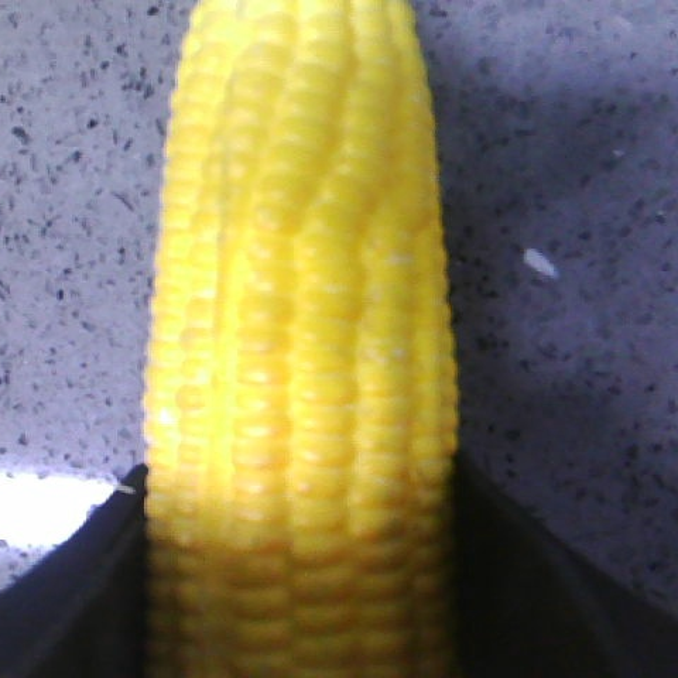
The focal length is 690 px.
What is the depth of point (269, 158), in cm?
9.6
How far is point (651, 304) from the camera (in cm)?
13.3
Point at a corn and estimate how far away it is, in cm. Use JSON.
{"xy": [301, 396], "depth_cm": 9.3}
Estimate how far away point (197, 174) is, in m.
0.101
